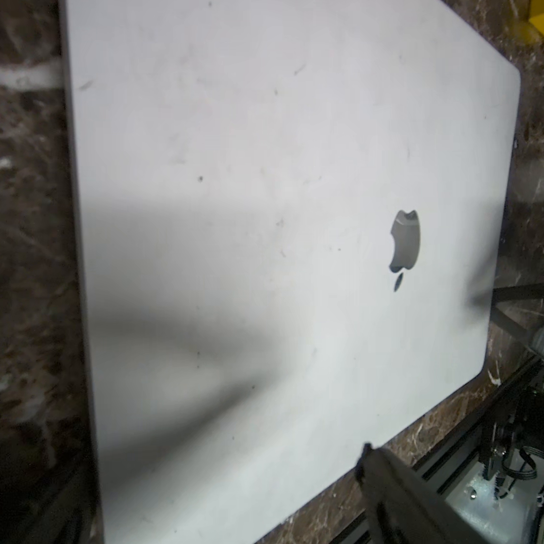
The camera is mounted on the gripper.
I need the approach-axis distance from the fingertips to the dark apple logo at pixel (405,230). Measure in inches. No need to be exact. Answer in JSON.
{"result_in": 4}
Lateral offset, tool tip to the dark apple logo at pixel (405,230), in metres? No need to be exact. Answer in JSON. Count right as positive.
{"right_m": 0.09}
